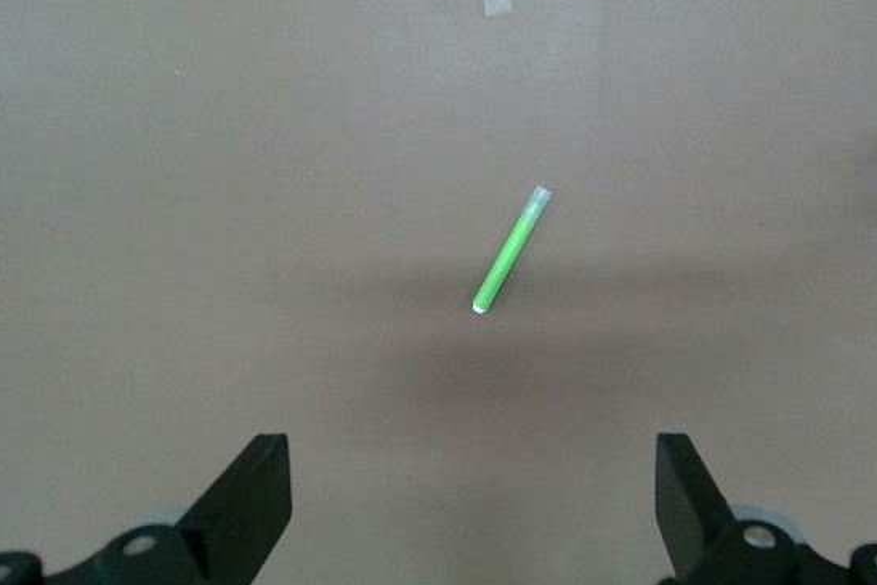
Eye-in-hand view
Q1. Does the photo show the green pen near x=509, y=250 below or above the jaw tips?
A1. above

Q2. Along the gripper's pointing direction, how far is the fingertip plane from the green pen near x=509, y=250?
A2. 16.4 inches

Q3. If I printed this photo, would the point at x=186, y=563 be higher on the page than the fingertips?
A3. no

